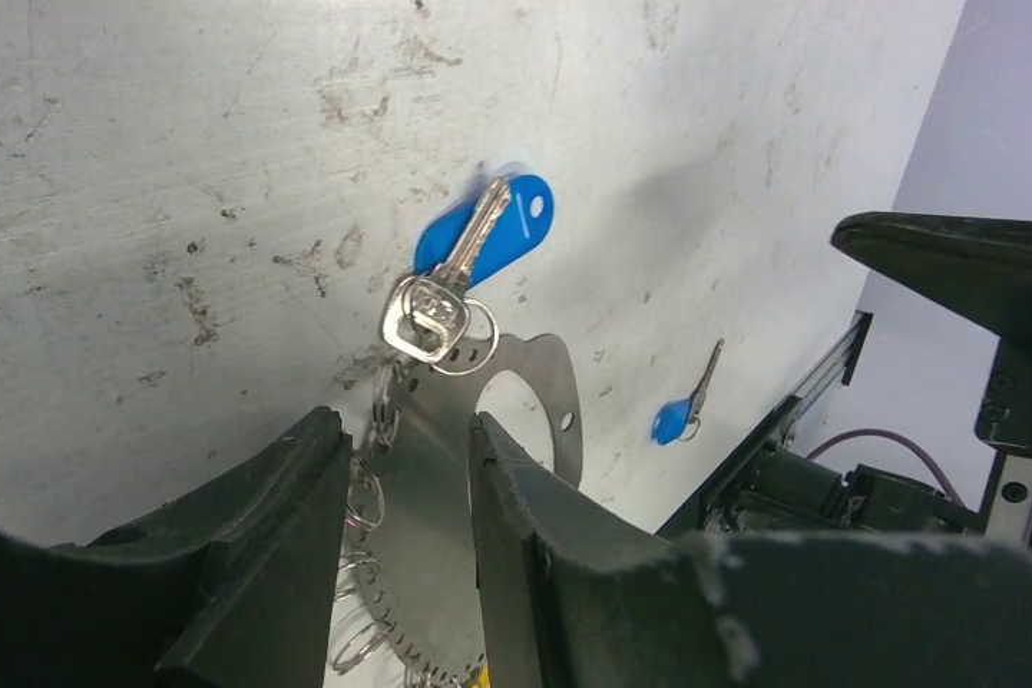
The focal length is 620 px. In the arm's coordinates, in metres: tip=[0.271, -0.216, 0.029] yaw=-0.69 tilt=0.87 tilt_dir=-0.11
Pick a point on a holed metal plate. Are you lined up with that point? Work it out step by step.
Holed metal plate: pixel (422, 595)
Going straight down, the gripper lands at: (350, 391)
Gap right in the picture ≈ 0.027 m
Gap up in the picture ≈ -0.093 m
Picture right, in the arm's axes = (cos(yaw), sin(yaw)) = (cos(-0.69), sin(-0.69)) = (0.771, -0.637)
Picture up, in the arm's axes = (-sin(yaw), cos(yaw)) = (0.637, 0.771)
Move = gap right × picture right + gap up × picture up = 0.027 × (0.771, -0.637) + (-0.093) × (0.637, 0.771) = (-0.038, -0.089) m
Target = tip + move = (0.271, -0.216) + (-0.038, -0.089) = (0.233, -0.305) m
Distance to move = √((-0.038)² + (-0.089)²) = 0.097 m
Lined up (within 0.02 m)? 0.097 ≥ 0.02, so no
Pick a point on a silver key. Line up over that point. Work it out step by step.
Silver key: pixel (430, 300)
Going straight down, the gripper lands at: (350, 391)
Gap right in the picture ≈ 0.025 m
Gap up in the picture ≈ 0.020 m
Picture right, in the arm's axes = (cos(yaw), sin(yaw)) = (cos(-0.69), sin(-0.69)) = (0.771, -0.637)
Picture up, in the arm's axes = (-sin(yaw), cos(yaw)) = (0.637, 0.771)
Move = gap right × picture right + gap up × picture up = 0.025 × (0.771, -0.637) + 0.020 × (0.637, 0.771) = (0.032, -0.001) m
Target = tip + move = (0.271, -0.216) + (0.032, -0.001) = (0.303, -0.217) m
Distance to move = √(0.032² + (-0.001)²) = 0.032 m
Lined up already (within 0.02 m)? 0.032 ≥ 0.02, so no
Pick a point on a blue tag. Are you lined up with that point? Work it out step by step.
Blue tag: pixel (523, 225)
Going straight down, the gripper lands at: (350, 391)
Gap right in the picture ≈ 0.059 m
Gap up in the picture ≈ 0.035 m
Picture right, in the arm's axes = (cos(yaw), sin(yaw)) = (cos(-0.69), sin(-0.69)) = (0.771, -0.637)
Picture up, in the arm's axes = (-sin(yaw), cos(yaw)) = (0.637, 0.771)
Move = gap right × picture right + gap up × picture up = 0.059 × (0.771, -0.637) + 0.035 × (0.637, 0.771) = (0.068, -0.011) m
Target = tip + move = (0.271, -0.216) + (0.068, -0.011) = (0.339, -0.227) m
Distance to move = √(0.068² + (-0.011)²) = 0.069 m
Lined up (within 0.02 m)? 0.069 ≥ 0.02, so no
